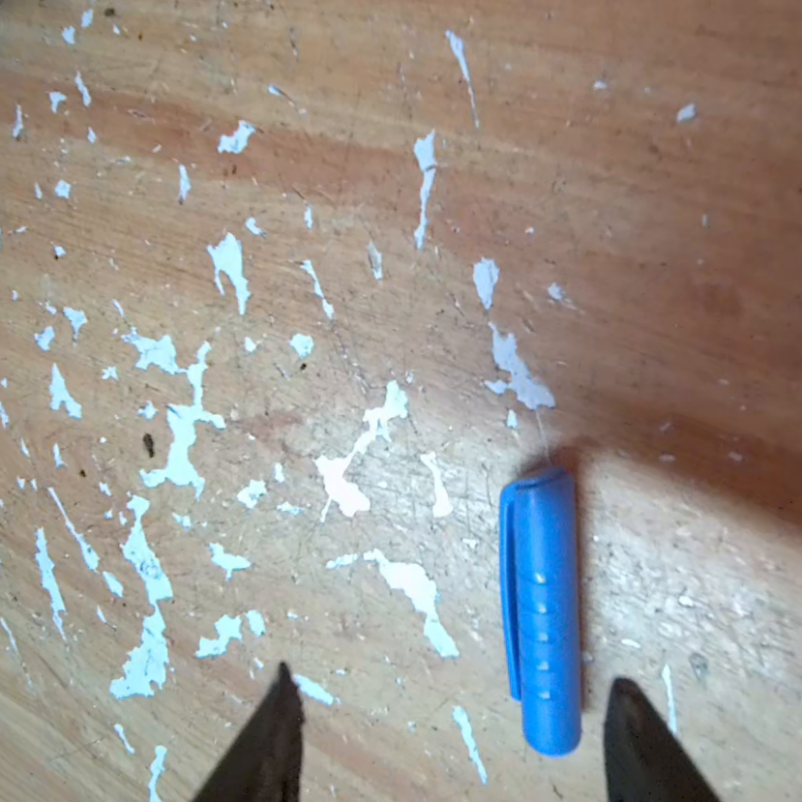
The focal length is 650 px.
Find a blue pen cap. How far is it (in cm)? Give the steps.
Pixel: (543, 497)
Edge pixels: (536, 472), (545, 754)
Size in pixels = √((545 - 536)² + (754 - 472)²) = 282 px
Real size ≈ 5.8 cm
Distance from the camera = focal length · real size / size in pixels = 650 · 5.8 / 282 = 13.4 cm
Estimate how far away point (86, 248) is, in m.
0.188
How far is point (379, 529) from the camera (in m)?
0.162
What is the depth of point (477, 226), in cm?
14.0
